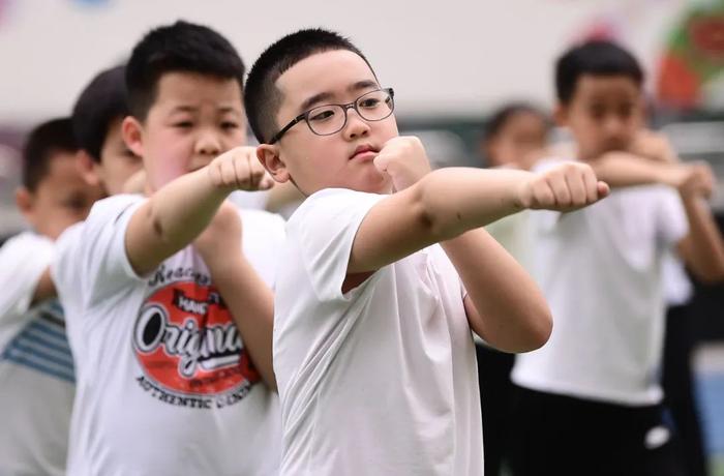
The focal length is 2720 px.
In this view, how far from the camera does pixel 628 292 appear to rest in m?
8.34

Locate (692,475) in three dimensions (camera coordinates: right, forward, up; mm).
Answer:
(1283, 10547, -921)

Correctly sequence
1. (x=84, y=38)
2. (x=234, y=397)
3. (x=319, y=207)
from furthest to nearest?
(x=84, y=38) → (x=234, y=397) → (x=319, y=207)

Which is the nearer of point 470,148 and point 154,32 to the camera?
point 154,32

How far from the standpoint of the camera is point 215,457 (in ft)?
17.8

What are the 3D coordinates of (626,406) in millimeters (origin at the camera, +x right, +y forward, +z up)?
(791, 8133, -503)

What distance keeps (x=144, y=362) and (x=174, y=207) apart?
0.56m

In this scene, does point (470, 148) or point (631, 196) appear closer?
point (631, 196)

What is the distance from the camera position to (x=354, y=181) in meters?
4.39

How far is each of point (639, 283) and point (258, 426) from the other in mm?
3039

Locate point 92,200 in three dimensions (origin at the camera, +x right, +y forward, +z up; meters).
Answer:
(-0.71, 7.18, 0.10)

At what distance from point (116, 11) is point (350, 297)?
462 inches

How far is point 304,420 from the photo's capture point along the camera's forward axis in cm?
441

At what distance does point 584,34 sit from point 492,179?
1346 centimetres

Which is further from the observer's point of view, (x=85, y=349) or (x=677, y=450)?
(x=677, y=450)

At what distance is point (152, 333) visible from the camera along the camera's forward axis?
5.52 m

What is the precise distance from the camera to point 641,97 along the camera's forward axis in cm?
874

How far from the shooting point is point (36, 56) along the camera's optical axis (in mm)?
15852

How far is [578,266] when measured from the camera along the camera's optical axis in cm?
846

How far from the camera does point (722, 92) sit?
17625mm

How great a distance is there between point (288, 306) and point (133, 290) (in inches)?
46.7

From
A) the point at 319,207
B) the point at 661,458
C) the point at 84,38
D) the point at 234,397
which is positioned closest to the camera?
the point at 319,207

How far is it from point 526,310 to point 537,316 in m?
0.04
